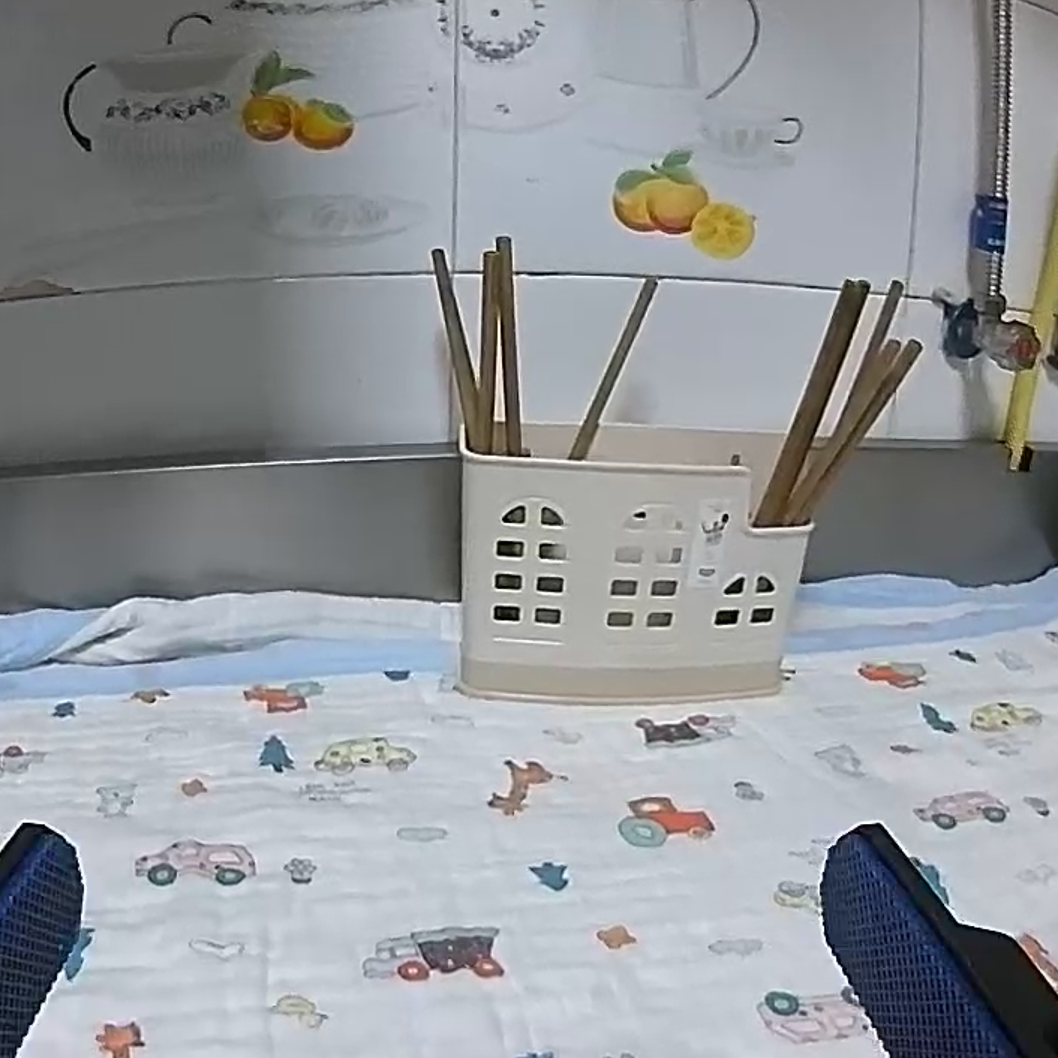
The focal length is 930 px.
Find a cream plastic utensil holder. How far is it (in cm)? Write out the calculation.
Position in the image: (619, 579)
Endpoints: (462, 562), (802, 567)
Span in the image = sqrt((802 - 462)^2 + (567 - 562)^2) = 340 px
Real span: about 19.1 cm
Distance from the camera = focal length * real span / span in the image = 930 * 19.1 / 340 = 52.2 cm
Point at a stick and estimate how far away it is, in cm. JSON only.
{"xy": [827, 361], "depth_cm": 42.2}
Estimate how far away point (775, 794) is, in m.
0.43
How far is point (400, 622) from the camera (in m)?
0.57
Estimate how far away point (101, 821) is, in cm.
40.9
